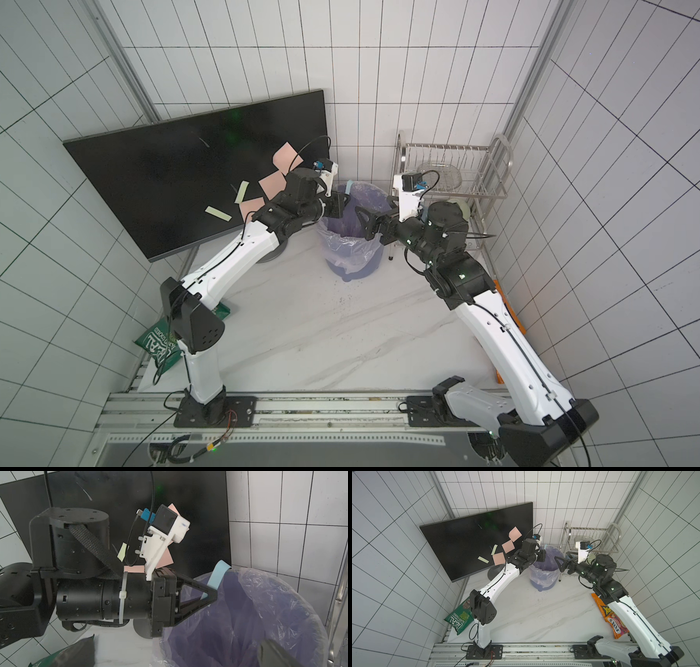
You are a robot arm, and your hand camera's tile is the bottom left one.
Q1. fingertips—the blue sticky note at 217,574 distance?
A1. Approx. 14.6 cm

